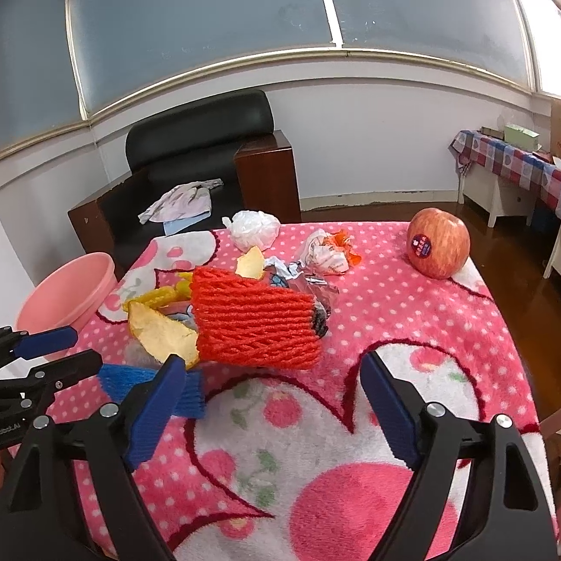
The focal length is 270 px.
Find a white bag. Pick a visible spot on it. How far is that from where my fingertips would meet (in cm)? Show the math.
Where the fingertips would meet: pixel (274, 357), depth ≈ 12.9 cm
White bag: pixel (250, 228), depth ≈ 34.0 cm
Ahead = object depth − fingertip depth = 34.0 − 12.9 = 21.1 cm
Right of the fingertips ≈ -2.9 cm
Down from the fingertips ≈ -10.9 cm
Straight-line distance = √(ahead² + right² + down²) = √(21.1² + (-2.9)² + (-10.9)²) = 23.9 cm
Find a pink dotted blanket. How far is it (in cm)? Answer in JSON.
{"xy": [289, 470], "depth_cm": 15.1}
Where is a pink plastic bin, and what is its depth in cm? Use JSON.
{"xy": [68, 297], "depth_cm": 42.9}
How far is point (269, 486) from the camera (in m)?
0.143
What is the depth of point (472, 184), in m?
1.296
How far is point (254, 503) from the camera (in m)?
0.132
